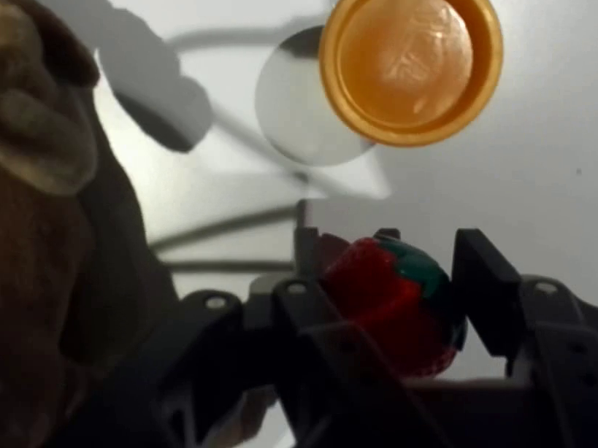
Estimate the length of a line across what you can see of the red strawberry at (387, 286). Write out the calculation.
Physical size ≈ 4.2 cm
Edges: (349, 245), (453, 357)
Size in pixels = √((453 − 349)² + (357 − 245)²) = 153 px
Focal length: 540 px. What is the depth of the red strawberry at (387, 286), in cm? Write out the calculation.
Distance from the camera = focal length × physical size ÷ size in pixels = 540 × 4.2 ÷ 153 = 14.8 cm
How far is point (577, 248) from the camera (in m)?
0.21
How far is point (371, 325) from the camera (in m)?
0.14
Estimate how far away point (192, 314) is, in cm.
11.4
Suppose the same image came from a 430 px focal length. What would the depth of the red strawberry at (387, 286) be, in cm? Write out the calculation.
Distance from the camera = focal length × physical size ÷ size in pixels = 430 × 4.2 ÷ 153 = 11.8 cm
